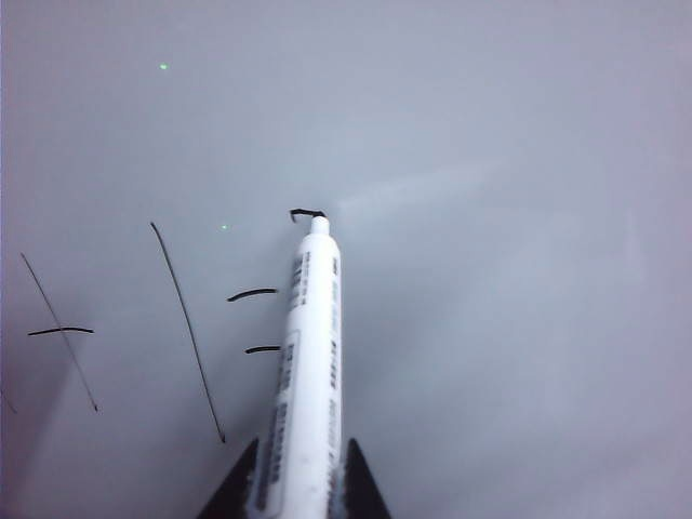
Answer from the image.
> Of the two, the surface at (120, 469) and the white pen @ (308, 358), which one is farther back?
The surface at (120, 469) is further away.
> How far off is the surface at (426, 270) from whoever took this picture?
It's roughly 0.169 meters from the lens.
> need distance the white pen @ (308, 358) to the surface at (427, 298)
I get 0.076 meters.
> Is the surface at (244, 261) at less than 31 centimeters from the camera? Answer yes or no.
Yes.
